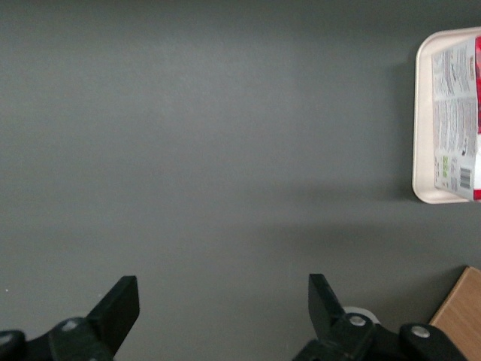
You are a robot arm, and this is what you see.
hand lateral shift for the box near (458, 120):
Right by 33 cm
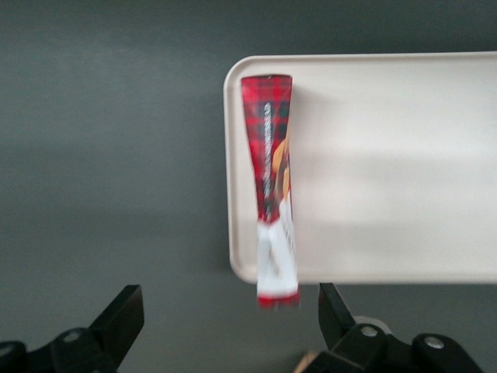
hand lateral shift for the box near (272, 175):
Right by 3 cm
